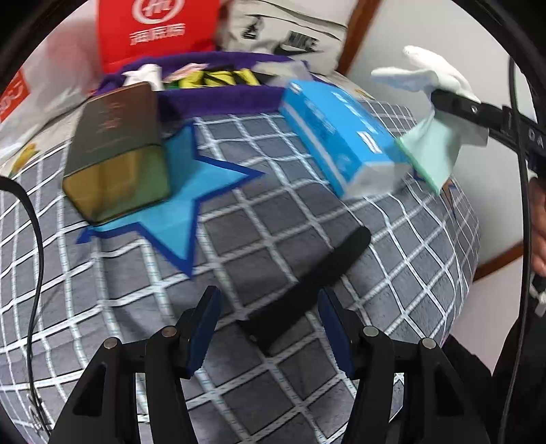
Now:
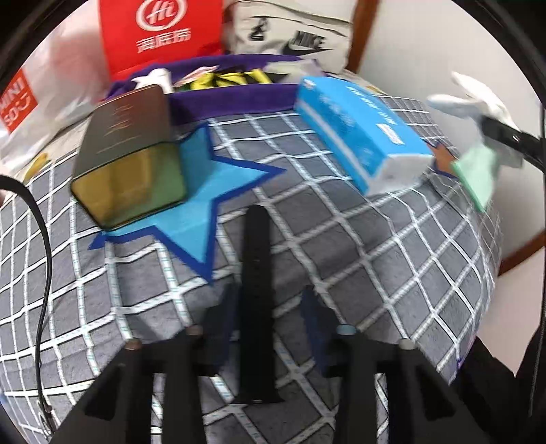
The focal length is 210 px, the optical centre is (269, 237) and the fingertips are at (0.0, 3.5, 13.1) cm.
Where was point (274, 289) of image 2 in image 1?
[251, 285]
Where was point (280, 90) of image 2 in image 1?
[266, 92]
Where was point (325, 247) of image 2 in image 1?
[299, 248]
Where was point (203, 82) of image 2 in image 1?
[193, 80]
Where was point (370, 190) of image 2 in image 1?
[346, 194]
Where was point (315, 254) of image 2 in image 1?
[289, 255]
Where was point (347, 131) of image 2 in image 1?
[327, 137]
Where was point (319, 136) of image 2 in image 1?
[300, 140]
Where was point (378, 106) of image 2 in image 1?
[362, 113]
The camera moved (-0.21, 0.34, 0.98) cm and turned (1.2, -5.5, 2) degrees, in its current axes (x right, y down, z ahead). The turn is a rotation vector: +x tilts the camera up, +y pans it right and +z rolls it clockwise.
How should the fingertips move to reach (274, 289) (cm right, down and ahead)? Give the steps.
Match in image 1: (251, 285)
Lens distortion: small
Without the rotation = (251, 285) rotated by (-1.2, 5.5, -2) degrees = (273, 290)
Shift in x = 273 - 274 = -1 px, too small to triangulate
Depth by eye ≈ 12.8 cm
Right of the camera = (x - centre x) × depth / focal length = (274 - 269) × 12.8 / 210 = 0.3 cm
Down from the camera = (y - centre y) × depth / focal length = (289 - 237) × 12.8 / 210 = 3.2 cm
Offset = (right, down, depth) - fingertips = (0.3, 3.2, 12.8) - (0.0, 3.5, 13.1) = (0.3, -0.3, -0.3) cm
Would the fingertips close on that exact spot? yes
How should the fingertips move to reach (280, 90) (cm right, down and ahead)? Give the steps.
Match in image 1: (266, 92)
Lens distortion: too large to triangulate
Depth by eye ≈ 20.9 cm
Right of the camera ≈ 1.3 cm
Down from the camera ≈ -17.8 cm
Offset = (right, down, depth) - fingertips = (1.3, -17.8, 20.9) - (0.0, 3.5, 13.1) = (1.3, -21.3, 7.8) cm
Would the fingertips close on that exact spot? no
